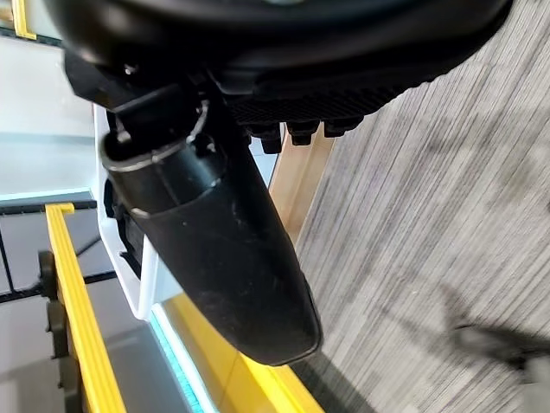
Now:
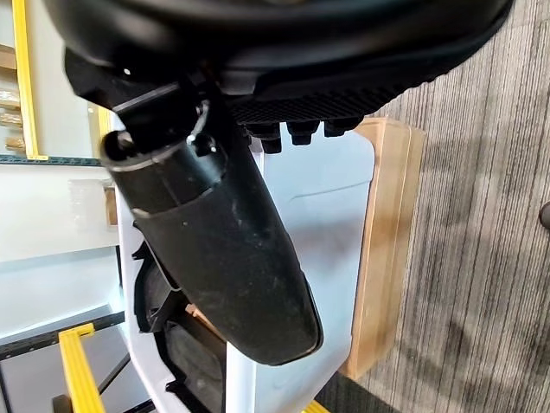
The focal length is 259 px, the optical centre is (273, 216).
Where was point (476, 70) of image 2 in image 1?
hidden
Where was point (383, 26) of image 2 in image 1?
on the gripper
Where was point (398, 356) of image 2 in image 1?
hidden
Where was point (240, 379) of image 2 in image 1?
hidden
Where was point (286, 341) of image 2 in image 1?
on the gripper
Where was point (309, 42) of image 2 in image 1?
on the gripper
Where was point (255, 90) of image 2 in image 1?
on the gripper
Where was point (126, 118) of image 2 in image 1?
on the gripper
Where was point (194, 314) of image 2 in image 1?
hidden
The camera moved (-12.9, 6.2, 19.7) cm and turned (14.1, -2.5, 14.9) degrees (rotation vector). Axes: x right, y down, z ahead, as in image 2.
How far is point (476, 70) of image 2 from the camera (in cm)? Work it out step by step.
Same point in image 1: hidden, so can't triangulate
Depth ~ 47.4 cm
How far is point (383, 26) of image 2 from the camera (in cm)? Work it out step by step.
Same point in image 1: it moves with the camera, so can't triangulate
Depth ~ 4.1 cm
